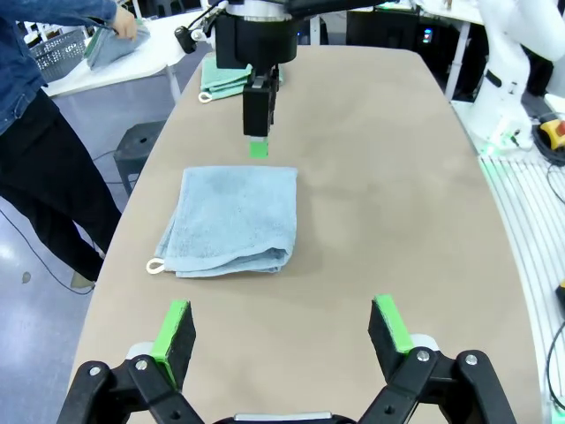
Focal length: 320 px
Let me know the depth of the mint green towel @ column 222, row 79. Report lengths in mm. 662 mm
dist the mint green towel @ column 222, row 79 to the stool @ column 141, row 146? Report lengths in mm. 829 mm
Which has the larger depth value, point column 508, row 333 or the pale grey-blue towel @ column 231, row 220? the pale grey-blue towel @ column 231, row 220
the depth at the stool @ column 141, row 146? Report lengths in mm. 1324 mm
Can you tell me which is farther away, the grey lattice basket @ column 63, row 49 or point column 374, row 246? the grey lattice basket @ column 63, row 49
